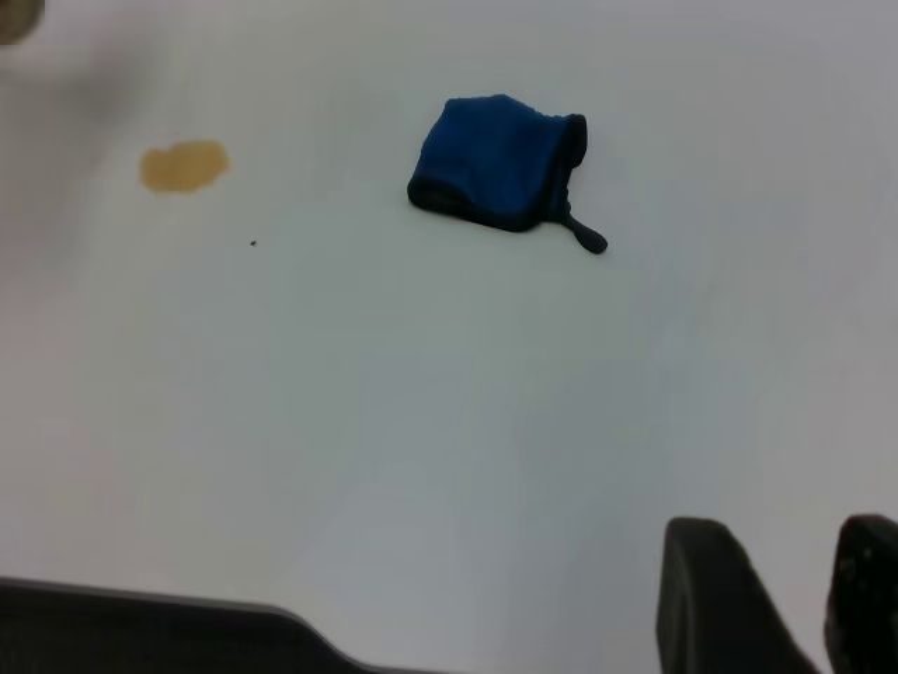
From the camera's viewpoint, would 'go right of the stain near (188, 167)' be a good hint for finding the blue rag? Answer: yes
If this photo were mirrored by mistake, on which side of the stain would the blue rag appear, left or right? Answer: left
